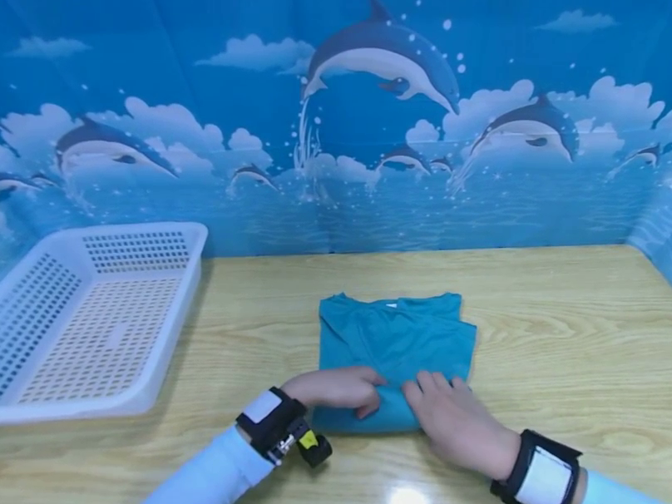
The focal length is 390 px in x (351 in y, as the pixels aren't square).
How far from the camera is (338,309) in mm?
610

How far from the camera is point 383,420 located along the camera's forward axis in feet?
1.481

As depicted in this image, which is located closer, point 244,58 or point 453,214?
point 244,58

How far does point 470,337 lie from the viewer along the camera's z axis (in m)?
0.545

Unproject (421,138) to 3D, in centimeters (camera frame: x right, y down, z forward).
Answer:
(11.7, -17.1, 52.8)

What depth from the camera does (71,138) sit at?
556 mm

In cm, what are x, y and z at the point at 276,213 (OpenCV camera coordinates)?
(-9.8, -7.1, 66.6)

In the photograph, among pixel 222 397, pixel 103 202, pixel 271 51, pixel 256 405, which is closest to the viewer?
pixel 256 405

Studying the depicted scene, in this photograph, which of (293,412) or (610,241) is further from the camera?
(610,241)

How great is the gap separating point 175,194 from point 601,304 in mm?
706

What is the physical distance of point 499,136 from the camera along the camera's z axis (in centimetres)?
53.1

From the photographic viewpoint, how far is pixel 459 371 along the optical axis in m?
0.501

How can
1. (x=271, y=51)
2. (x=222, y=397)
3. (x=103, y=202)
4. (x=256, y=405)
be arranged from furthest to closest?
(x=103, y=202)
(x=222, y=397)
(x=271, y=51)
(x=256, y=405)

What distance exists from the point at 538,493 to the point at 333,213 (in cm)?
48.4

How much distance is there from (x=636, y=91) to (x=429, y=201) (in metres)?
0.309

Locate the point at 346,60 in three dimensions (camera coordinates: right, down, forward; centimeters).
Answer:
(1.3, -24.7, 45.6)

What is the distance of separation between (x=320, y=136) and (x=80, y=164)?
34.5 centimetres

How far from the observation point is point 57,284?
668 mm

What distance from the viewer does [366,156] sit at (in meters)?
0.558

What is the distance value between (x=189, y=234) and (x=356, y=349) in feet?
1.184

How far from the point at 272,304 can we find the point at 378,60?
422mm

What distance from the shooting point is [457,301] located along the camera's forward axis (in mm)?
613

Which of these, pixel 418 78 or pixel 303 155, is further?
pixel 303 155
